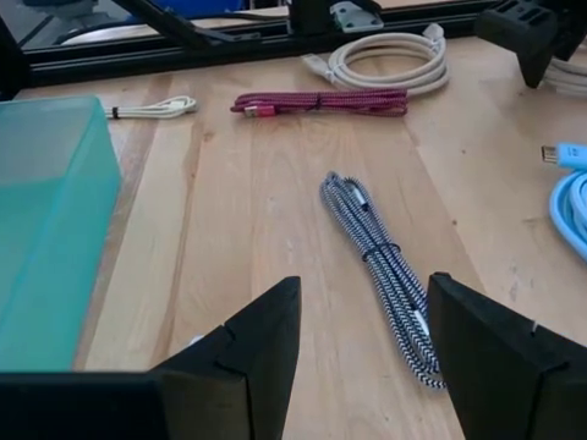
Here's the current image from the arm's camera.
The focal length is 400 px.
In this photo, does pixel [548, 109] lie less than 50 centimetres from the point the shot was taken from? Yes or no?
yes
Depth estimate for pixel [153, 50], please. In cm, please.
48.5 centimetres
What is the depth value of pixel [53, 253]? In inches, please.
8.5 inches
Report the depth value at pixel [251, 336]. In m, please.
0.069 metres
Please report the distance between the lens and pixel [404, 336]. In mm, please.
208 millimetres
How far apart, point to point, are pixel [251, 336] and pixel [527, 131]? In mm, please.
347 millimetres
